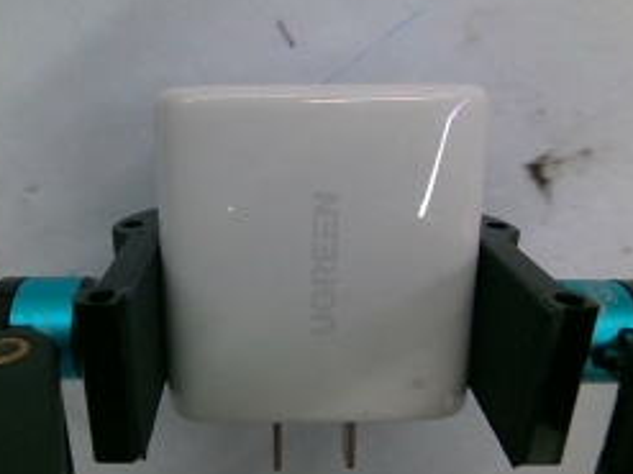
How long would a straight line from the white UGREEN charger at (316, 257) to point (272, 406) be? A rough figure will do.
About 25 mm

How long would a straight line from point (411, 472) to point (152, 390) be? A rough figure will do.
About 72 mm

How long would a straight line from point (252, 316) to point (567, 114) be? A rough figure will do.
About 77 mm

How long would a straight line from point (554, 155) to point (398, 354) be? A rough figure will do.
About 58 mm

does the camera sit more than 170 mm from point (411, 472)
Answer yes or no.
No

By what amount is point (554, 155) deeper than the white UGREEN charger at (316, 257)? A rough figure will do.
About 35 mm

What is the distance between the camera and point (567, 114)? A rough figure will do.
About 116 mm

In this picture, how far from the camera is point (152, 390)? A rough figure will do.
About 79 mm

